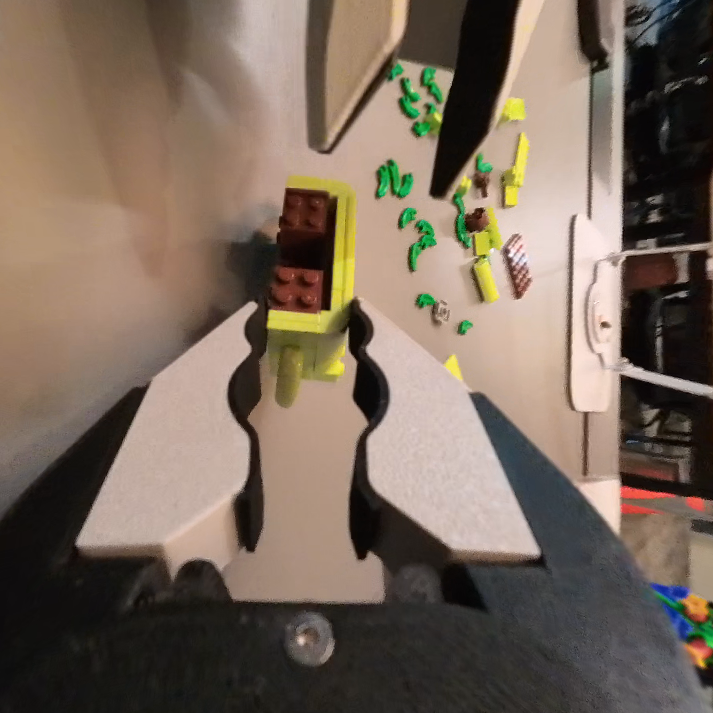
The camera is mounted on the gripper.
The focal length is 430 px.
**Question:** Is it the case that the pot at (x=344, y=250) lies farther from the camera than the brown plate at (x=517, y=266)? Reply YES or NO.
**Answer:** NO

**Question:** Range to the point at (x=261, y=89)?
**Answer:** approx. 0.178 metres

**Question:** Relative to the camera, is the point at (x=599, y=249) nearer than the point at (x=648, y=462)? Reply YES or NO.
**Answer:** YES

**Question:** The point at (x=230, y=24): less than 0.23 metres from camera? Reply YES or NO.
**Answer:** YES

**Question:** Can you tell how far the point at (x=166, y=315) is from the camera?
**Answer:** approx. 0.148 metres

**Question:** Say whether the point at (x=563, y=387) sits closer to the lens than the point at (x=515, y=318) does. Reply YES or NO.
**Answer:** NO

